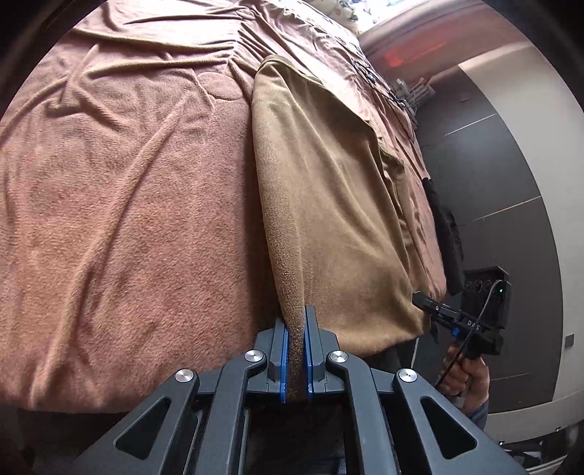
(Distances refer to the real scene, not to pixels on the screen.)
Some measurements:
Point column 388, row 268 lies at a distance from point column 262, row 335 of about 15cm.
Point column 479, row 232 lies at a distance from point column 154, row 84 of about 170cm.
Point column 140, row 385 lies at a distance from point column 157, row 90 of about 20cm.
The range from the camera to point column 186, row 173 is 13cm.
